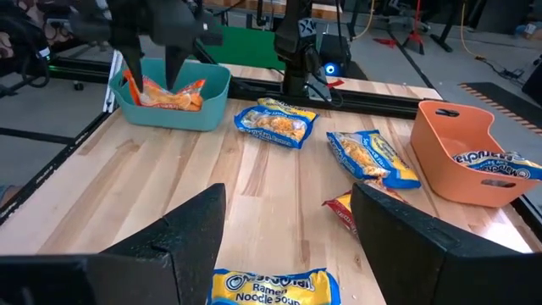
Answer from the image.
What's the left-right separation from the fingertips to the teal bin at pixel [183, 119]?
16 cm to the left
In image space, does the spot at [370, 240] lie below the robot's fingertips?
yes
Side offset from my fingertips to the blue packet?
31 cm to the right
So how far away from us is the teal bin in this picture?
50 cm
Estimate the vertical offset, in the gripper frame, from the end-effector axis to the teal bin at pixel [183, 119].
6 cm down
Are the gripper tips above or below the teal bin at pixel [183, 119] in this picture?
below
